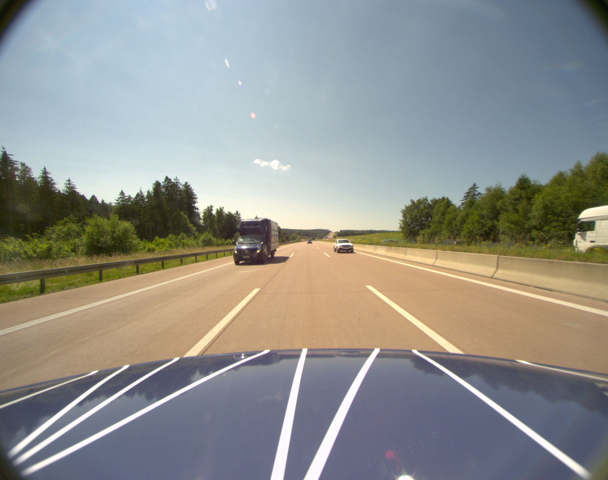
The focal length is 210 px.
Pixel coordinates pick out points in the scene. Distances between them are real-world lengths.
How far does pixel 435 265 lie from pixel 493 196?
4994 centimetres

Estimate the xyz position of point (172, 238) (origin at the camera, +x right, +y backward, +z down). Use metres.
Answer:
(-37.33, -60.05, -1.21)

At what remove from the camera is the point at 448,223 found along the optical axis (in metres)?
56.7

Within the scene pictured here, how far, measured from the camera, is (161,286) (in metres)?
8.15

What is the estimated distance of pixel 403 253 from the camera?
1488cm

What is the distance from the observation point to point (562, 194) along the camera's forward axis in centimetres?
3079

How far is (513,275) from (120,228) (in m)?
37.9

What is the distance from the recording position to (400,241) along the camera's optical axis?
58.5ft

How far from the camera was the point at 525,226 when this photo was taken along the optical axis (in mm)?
36997

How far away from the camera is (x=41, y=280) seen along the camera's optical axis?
715cm

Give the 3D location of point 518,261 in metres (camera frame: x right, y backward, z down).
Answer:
(6.88, -6.89, 0.63)

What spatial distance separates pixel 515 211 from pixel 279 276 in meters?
48.7

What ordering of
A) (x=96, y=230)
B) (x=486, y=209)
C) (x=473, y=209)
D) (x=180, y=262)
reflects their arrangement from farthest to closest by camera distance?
(x=473, y=209), (x=486, y=209), (x=96, y=230), (x=180, y=262)

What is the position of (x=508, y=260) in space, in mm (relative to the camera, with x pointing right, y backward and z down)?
(6836, -7182, 615)

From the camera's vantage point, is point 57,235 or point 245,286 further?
point 57,235

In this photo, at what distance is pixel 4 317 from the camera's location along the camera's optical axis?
5171 millimetres

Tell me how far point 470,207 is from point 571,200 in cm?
2758

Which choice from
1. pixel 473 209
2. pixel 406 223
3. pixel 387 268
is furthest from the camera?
pixel 406 223

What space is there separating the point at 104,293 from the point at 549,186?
61.6m

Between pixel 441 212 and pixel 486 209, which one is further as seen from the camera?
pixel 441 212

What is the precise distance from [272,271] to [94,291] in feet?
23.0

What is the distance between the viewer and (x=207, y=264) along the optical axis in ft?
52.9

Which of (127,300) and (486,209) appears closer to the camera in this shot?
(127,300)
